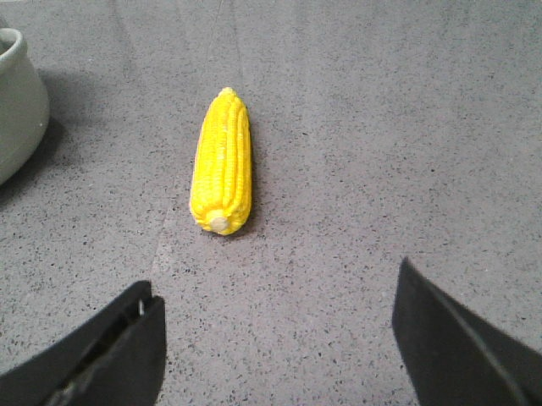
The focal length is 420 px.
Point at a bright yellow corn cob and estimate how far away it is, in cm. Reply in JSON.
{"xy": [221, 194], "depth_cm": 31.5}
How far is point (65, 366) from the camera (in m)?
0.074
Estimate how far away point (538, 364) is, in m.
0.070
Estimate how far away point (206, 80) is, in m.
0.506
